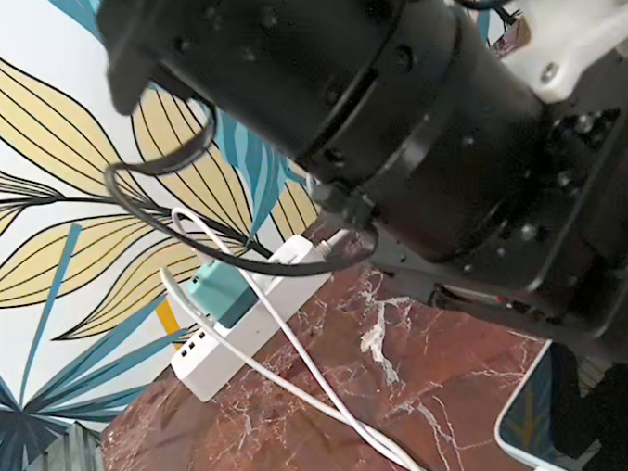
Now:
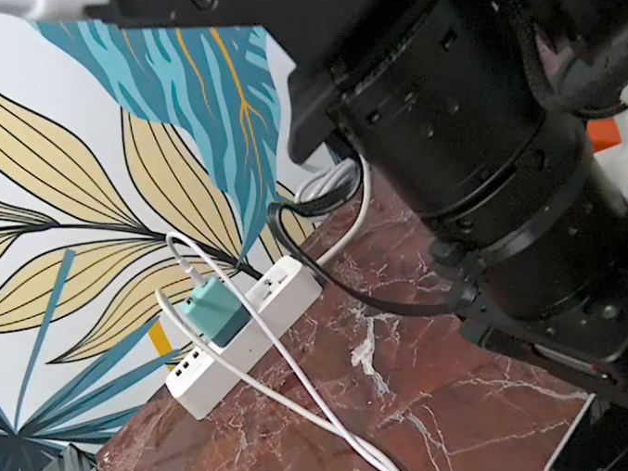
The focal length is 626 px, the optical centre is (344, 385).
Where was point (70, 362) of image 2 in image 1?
[77, 339]
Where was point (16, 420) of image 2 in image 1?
[21, 396]
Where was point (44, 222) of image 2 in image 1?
[49, 195]
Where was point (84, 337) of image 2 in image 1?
[91, 314]
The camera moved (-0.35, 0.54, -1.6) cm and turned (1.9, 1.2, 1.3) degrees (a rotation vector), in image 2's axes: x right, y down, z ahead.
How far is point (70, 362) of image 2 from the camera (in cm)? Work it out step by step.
Match in image 1: (77, 339)
Lens distortion: small
Without the rotation = (77, 339) rotated by (-1.9, -1.2, -1.3) degrees = (61, 366)
Shift in x = 61 - 70 = -9 px, too small to triangulate
Depth by eye ≈ 66.7 cm
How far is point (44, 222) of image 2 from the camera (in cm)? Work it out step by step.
Match in image 1: (49, 195)
Lens distortion: small, but non-square pixels can throw off triangulation
Depth by eye ≈ 60.7 cm
